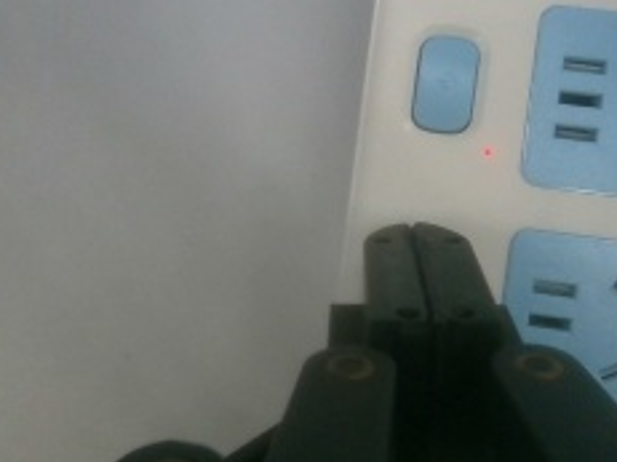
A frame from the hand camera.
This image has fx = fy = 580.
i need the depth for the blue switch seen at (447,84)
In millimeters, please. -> Somewhere near 112 mm.
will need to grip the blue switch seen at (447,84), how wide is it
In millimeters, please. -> It's about 11 mm across.
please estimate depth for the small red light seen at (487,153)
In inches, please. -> It's 4.4 in away.
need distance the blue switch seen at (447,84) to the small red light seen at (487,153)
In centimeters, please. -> They're about 1.5 cm apart.
